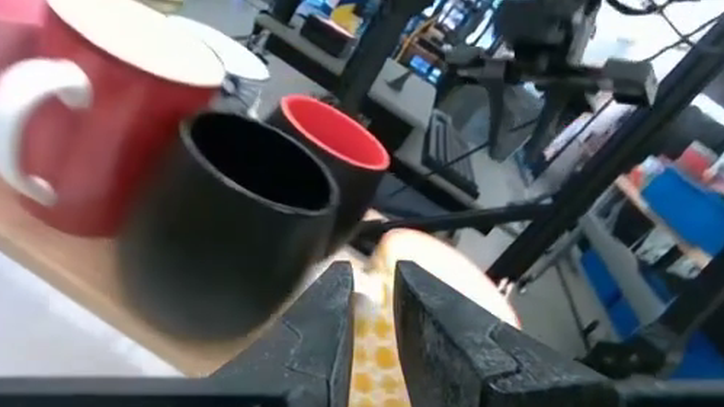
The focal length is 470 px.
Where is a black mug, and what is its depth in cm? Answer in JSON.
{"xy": [227, 231], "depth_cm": 21.1}
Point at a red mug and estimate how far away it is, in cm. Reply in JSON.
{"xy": [87, 106], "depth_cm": 22.9}
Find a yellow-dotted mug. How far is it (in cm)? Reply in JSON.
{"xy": [378, 400], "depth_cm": 22.9}
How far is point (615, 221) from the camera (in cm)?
309.4
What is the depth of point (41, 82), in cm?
20.1
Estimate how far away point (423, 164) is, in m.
1.075
